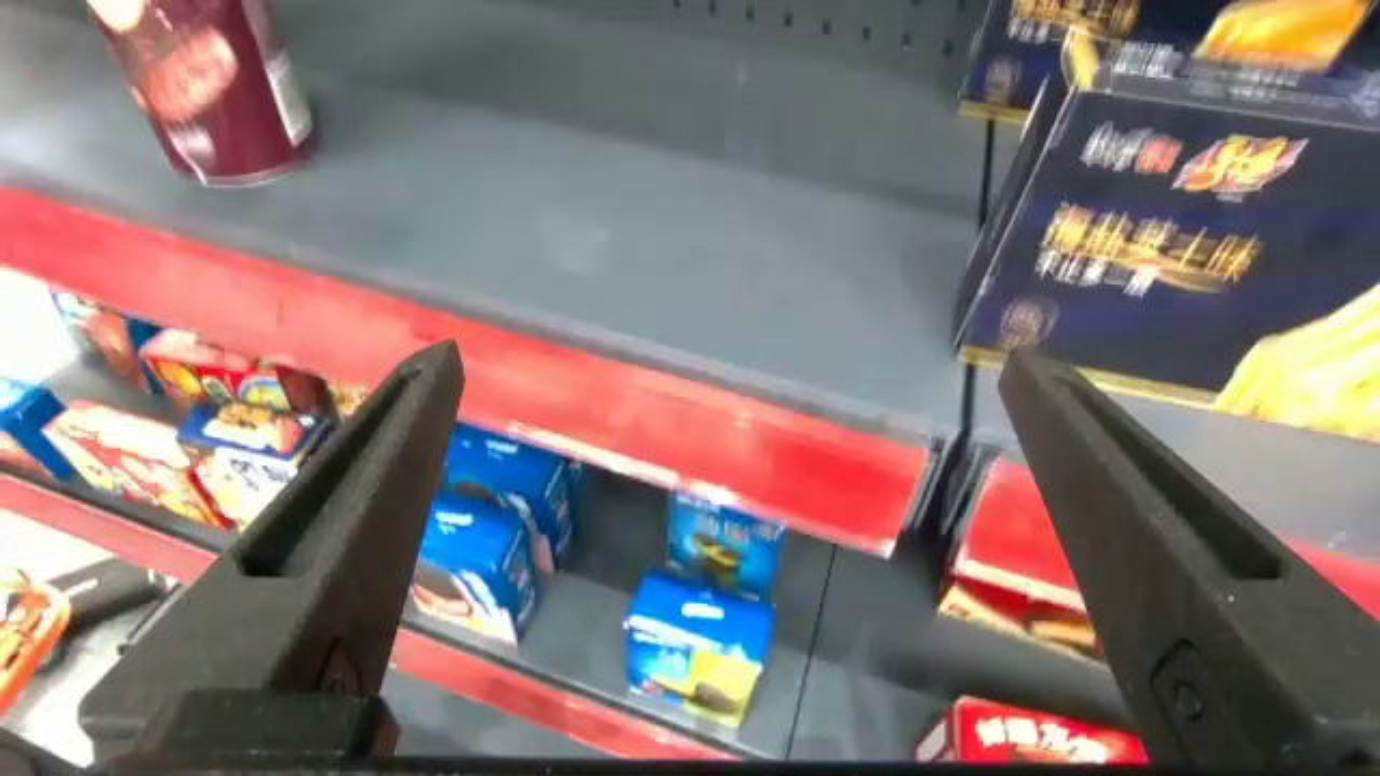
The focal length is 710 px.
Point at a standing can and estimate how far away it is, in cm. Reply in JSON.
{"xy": [216, 87], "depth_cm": 29.0}
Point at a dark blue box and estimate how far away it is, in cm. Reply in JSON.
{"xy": [1167, 238], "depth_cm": 21.1}
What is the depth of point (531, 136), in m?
0.352
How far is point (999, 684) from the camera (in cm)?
57.3
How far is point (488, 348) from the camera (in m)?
0.270
